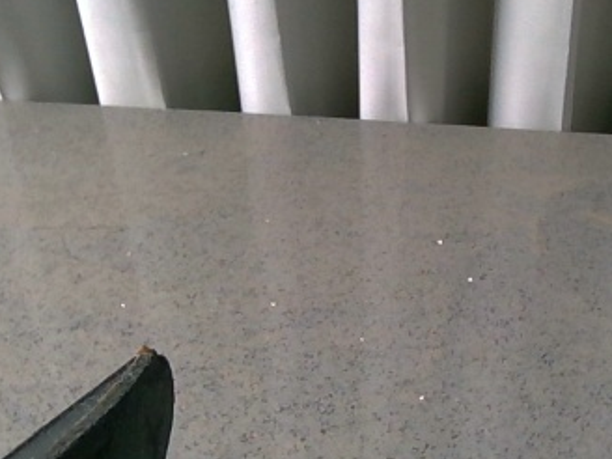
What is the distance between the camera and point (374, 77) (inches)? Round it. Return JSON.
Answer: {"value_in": 28}
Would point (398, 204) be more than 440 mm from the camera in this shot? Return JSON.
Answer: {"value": true}
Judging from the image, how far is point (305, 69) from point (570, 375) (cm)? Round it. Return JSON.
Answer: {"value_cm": 42}
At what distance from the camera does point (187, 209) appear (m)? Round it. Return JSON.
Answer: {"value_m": 0.62}
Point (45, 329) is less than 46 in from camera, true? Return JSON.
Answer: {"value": true}
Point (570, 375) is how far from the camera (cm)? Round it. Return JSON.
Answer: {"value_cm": 43}
